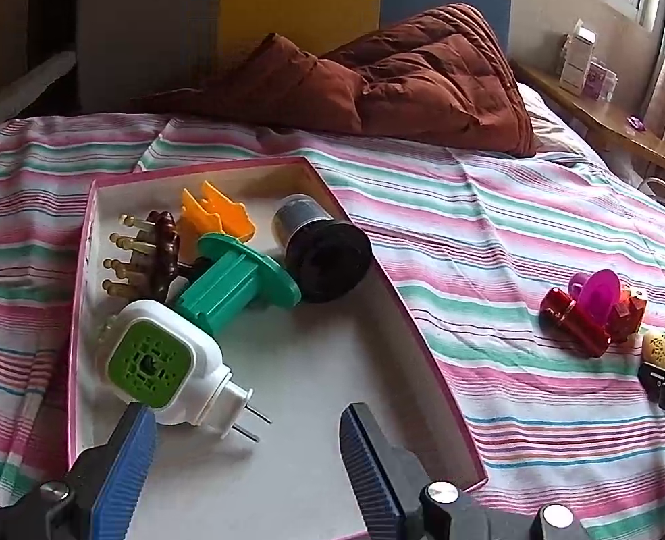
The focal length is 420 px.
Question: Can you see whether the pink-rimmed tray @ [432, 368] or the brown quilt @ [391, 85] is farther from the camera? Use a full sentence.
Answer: As for the pink-rimmed tray @ [432, 368] and the brown quilt @ [391, 85], the farther away is the brown quilt.

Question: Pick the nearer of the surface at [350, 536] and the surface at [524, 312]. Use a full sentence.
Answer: Comparing the surface at [350, 536] and the surface at [524, 312], the smaller distance from the camera belongs to the surface at [350, 536].

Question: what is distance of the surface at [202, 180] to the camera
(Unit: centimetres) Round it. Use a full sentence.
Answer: Relative to the camera, the surface at [202, 180] sits at a depth of 33 cm.

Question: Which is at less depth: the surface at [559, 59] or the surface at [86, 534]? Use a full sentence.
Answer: Between the surface at [559, 59] and the surface at [86, 534], the one closer to the camera is the surface at [86, 534].

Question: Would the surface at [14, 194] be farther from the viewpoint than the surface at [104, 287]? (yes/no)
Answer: Yes

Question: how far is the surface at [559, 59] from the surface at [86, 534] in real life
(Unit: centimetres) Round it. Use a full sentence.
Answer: The direct distance between the surface at [86, 534] and the surface at [559, 59] works out to 169 cm.

